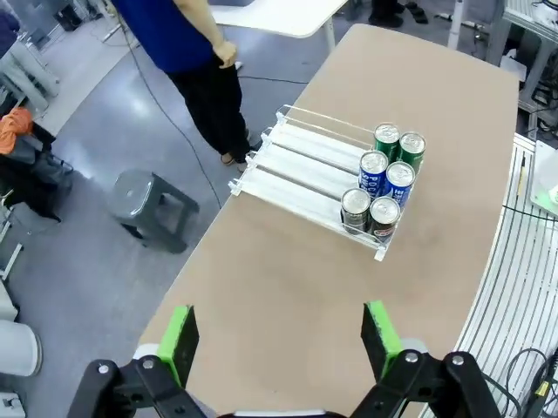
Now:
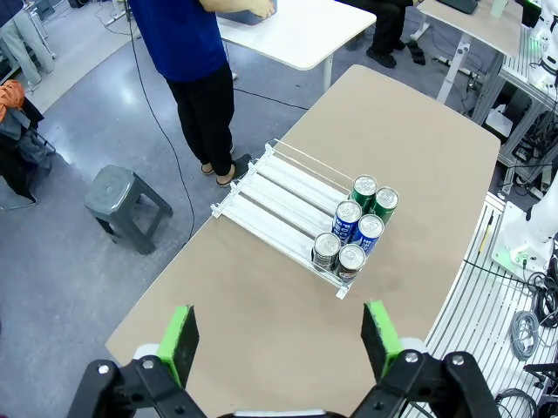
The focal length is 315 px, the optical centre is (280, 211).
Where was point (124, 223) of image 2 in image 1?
[150, 225]
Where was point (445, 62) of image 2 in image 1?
[448, 17]
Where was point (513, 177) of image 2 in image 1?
[537, 122]
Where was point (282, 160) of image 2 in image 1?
[297, 127]
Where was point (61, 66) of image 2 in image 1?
[66, 88]
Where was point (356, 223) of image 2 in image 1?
[383, 173]
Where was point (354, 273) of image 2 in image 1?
[390, 230]
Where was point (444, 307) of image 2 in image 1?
[490, 259]
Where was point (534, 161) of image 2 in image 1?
[555, 103]
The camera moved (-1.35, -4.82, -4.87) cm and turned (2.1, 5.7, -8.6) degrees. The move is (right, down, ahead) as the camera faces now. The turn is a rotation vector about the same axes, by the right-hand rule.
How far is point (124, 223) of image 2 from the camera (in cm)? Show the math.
Same point in image 1: (150, 225)
Lens distortion: too large to triangulate
Depth ~ 142.3 cm
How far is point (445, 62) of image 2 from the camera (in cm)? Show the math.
Same point in image 1: (448, 17)
Lens distortion: too large to triangulate
Depth ~ 238.1 cm
